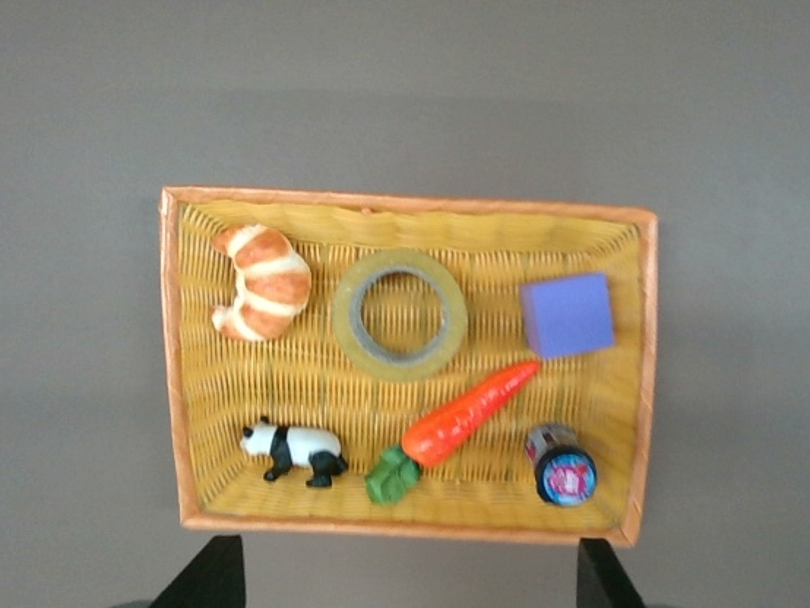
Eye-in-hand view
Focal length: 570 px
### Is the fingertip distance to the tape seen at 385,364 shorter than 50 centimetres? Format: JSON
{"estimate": true}

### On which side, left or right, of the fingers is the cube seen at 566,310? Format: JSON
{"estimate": "right"}

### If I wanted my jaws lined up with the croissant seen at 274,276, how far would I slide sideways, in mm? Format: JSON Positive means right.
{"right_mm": -131}

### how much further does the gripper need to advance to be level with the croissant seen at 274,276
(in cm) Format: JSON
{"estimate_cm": 30.8}

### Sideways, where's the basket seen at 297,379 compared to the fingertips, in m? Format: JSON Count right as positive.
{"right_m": -0.128}

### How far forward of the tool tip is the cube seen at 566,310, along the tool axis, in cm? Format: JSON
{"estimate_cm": 30.0}

